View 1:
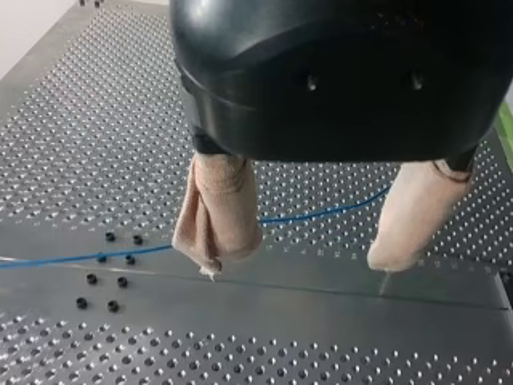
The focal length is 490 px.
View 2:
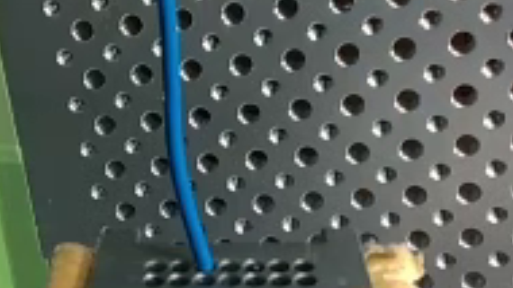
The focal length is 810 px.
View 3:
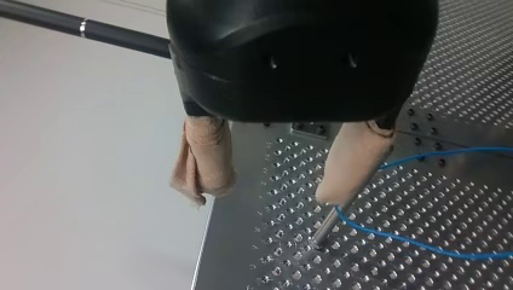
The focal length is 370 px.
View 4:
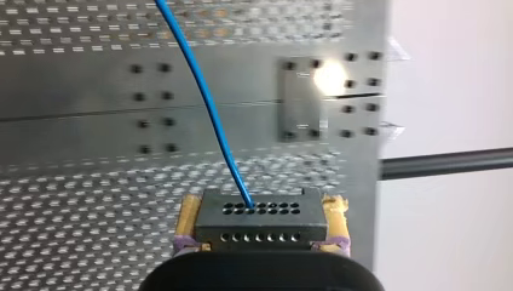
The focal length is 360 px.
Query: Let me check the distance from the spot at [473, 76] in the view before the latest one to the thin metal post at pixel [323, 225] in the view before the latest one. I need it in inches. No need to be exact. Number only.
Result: 19
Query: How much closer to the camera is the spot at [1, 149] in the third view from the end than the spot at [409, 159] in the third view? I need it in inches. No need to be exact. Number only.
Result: 6
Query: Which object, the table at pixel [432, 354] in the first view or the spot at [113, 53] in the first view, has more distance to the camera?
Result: spot at [113, 53] in the first view
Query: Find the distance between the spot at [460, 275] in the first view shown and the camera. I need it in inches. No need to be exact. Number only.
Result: 22
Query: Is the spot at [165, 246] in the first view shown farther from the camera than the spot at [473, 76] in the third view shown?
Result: No
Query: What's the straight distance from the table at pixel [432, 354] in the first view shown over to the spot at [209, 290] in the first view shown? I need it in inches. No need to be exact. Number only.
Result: 9
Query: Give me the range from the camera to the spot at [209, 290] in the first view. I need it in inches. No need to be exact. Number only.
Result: 20
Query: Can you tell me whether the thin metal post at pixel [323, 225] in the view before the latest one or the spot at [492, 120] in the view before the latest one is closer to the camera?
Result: thin metal post at pixel [323, 225] in the view before the latest one
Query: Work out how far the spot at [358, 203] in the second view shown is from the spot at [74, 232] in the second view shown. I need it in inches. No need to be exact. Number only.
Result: 5
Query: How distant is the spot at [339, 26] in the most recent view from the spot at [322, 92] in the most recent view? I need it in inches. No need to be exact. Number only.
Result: 3
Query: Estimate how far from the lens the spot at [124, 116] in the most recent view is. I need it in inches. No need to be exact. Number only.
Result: 16
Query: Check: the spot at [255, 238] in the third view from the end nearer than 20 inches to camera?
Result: Yes
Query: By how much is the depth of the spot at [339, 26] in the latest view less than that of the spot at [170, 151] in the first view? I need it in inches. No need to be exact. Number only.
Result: 11
